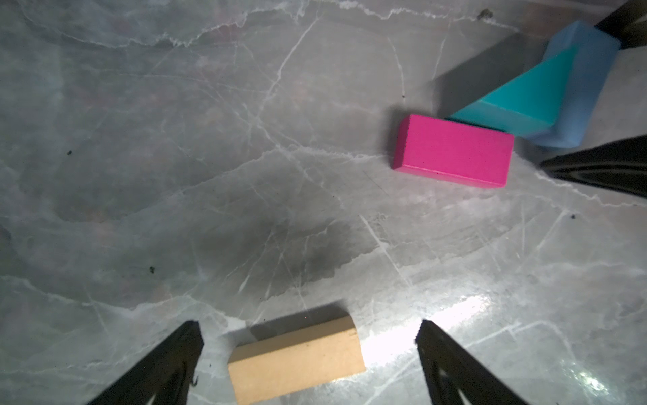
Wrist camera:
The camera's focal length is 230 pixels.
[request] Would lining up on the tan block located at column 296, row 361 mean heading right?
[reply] No
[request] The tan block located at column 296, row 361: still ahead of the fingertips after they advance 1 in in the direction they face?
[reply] No
